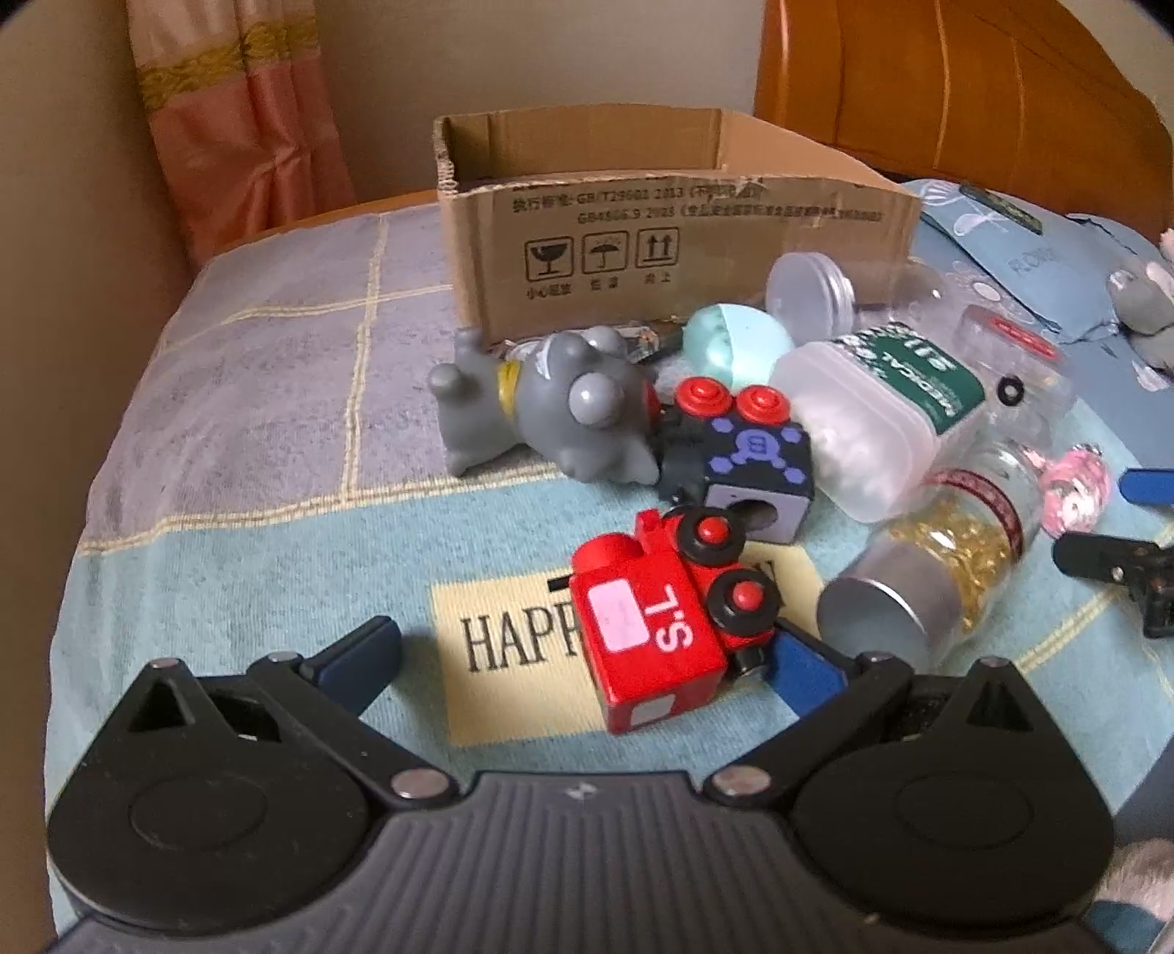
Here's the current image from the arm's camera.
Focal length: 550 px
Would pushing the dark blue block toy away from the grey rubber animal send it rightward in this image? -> yes
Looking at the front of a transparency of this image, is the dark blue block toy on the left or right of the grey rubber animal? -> right
